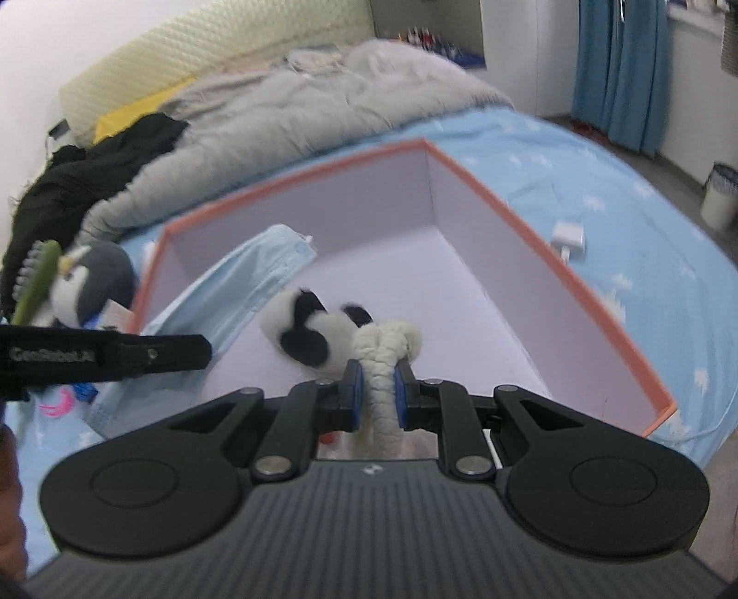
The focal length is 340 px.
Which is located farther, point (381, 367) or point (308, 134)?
point (308, 134)

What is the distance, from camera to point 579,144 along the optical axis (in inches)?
20.98

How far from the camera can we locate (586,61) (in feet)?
4.76

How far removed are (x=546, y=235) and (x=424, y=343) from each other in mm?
214

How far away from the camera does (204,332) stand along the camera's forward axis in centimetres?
18.6

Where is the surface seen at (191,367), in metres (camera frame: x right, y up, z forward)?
(-0.105, -0.046, 0.172)

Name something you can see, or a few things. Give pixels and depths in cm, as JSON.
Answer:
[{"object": "panda plush", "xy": [305, 331], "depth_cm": 26.6}, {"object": "penguin plush", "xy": [88, 285], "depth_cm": 34.7}, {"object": "cream knitted toy", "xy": [385, 364], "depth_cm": 13.8}]

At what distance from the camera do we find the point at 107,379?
0.14m

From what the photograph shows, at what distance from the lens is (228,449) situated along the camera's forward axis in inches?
2.40

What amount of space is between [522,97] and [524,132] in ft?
4.61

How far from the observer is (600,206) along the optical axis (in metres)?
0.41

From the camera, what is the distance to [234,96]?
2.811 feet

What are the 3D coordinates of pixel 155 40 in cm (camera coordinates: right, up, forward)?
(-115.3, 129.1, 115.6)

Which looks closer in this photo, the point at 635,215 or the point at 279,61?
the point at 635,215

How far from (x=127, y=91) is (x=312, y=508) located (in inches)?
83.06

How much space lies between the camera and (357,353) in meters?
0.15

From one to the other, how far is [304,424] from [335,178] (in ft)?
1.04

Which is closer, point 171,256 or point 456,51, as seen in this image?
point 171,256
